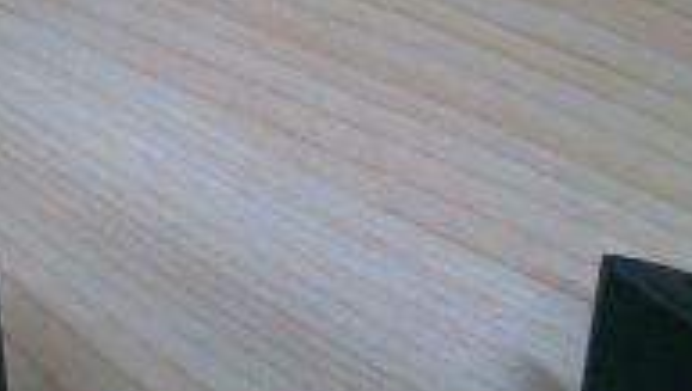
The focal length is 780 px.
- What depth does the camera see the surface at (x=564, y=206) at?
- 12.6 centimeters
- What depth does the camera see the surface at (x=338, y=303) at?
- 11.2 centimeters
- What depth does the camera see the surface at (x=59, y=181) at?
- 11.7 centimeters
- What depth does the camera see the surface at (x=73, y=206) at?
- 11.5 centimeters
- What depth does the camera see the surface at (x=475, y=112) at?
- 13.5 centimeters
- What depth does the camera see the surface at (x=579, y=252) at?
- 12.2 centimeters
